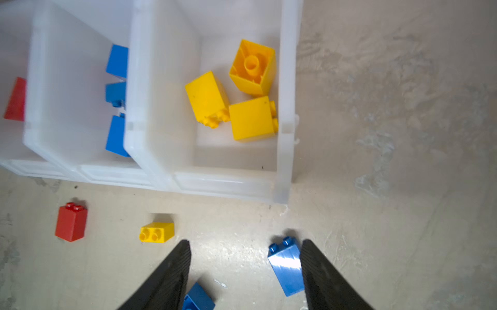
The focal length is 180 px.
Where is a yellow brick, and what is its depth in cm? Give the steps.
Position in the image: (254, 125)
Edges: (250, 100), (257, 139)
Span in the image = √((257 - 250)² + (139 - 100)²) = 40 px
True span ≈ 3.5 cm
Distance from the camera = focal length · true span / span in the image = 180 · 3.5 / 40 = 15.8 cm
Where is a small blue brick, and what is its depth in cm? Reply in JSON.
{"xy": [283, 255], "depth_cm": 17.1}
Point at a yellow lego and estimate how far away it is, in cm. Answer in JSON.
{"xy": [207, 97], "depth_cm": 17.2}
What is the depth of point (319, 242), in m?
0.177
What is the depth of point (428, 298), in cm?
15.4
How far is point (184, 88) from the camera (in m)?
0.181
